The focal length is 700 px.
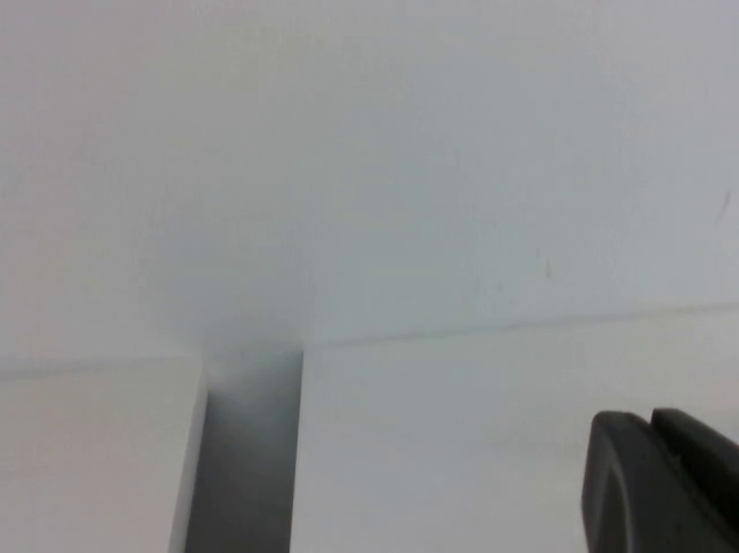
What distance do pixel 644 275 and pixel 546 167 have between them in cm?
13.1

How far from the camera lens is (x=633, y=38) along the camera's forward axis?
0.518 m

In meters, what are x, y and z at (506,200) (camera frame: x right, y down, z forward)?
(0.107, -0.059, 0.550)

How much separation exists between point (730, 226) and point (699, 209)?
1.24 inches

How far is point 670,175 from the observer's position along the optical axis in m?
0.548

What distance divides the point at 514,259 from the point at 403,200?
104 millimetres

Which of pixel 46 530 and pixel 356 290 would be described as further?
pixel 356 290

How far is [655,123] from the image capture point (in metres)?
0.539

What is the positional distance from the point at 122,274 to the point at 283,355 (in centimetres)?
15.0

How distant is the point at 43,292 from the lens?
1.912ft

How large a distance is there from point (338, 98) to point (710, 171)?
0.290 m

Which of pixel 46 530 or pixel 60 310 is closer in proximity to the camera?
pixel 46 530

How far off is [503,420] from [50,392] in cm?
35.6

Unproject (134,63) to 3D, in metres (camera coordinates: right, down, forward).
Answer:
(-0.170, -0.155, 0.517)

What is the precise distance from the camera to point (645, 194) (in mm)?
553

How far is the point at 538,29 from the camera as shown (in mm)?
512

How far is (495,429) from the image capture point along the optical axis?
18.71 inches

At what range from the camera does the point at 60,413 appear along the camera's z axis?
536mm

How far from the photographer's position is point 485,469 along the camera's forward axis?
17.13 inches

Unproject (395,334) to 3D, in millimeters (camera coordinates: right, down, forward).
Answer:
(22, 50, 599)
